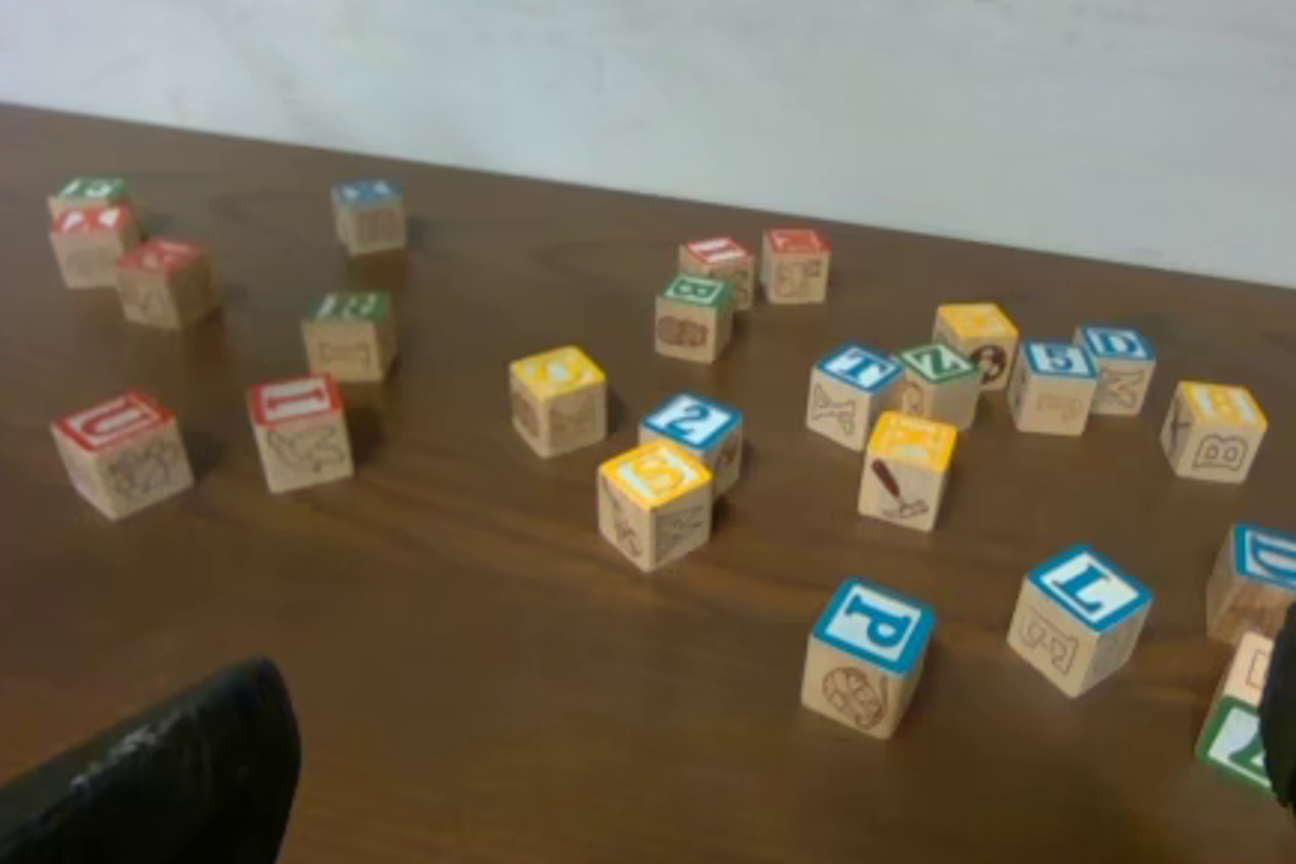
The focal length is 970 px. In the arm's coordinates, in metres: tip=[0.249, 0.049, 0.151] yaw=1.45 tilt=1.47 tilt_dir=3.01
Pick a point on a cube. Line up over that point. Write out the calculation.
Cube: pixel (865, 653)
Where the gripper would land: below the picture
Gap right in the picture ~ 0.033 m
Gap up in the picture ~ 0.138 m
Picture right, in the arm's axes = (cos(yaw), sin(yaw)) = (cos(1.45), sin(1.45)) = (0.121, 0.993)
Picture up, in the arm's axes = (-sin(yaw), cos(yaw)) = (-0.993, 0.121)
Move = gap right * picture right + gap up * picture up = 0.033 * (0.121, 0.993) + 0.138 * (-0.993, 0.121) = (-0.133, 0.049) m
New position = tip + move = (0.249, 0.049) + (-0.133, 0.049) = (0.116, 0.098) m
Length of the move = sqrt((-0.133)**2 + 0.049**2) = 0.142 m
Lined up to begin with (within 0.02 m)? 0.142 >= 0.02, so no
